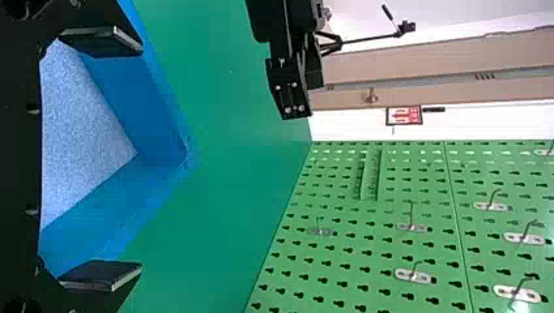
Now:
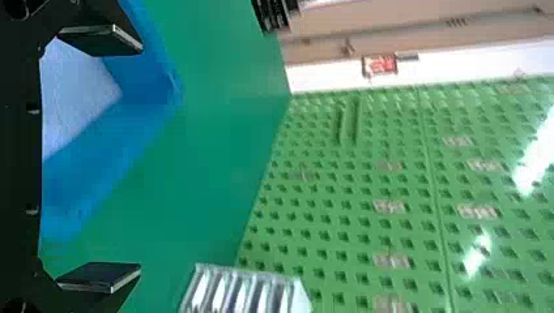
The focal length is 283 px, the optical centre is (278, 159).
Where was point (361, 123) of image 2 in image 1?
[383, 177]
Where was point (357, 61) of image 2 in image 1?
[381, 111]
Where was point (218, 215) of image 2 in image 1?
[226, 273]
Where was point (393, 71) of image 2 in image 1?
[419, 123]
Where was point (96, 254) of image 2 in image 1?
out of view
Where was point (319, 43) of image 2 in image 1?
[343, 91]
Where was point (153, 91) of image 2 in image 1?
[166, 154]
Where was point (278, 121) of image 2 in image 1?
[296, 171]
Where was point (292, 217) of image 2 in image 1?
[305, 277]
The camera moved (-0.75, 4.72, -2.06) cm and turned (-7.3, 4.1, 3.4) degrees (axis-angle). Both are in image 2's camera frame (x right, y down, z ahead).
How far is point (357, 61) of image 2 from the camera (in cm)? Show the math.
In image 1: (381, 111)
Lens distortion: small
With the camera's turn undone = (381, 111) rotated by (7.3, -4.1, -3.4) degrees = (357, 69)
Parallax in y = 69 - 61 = 8 px, too small to triangulate
Estimated depth ~ 150.3 cm
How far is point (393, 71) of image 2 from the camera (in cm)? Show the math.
In image 1: (419, 123)
Lens distortion: small
With the camera's turn undone = (419, 123) rotated by (7.3, -4.1, -3.4) degrees = (394, 80)
Parallax in y = 80 - 71 = 9 px, too small to triangulate
Estimated depth ~ 136.0 cm
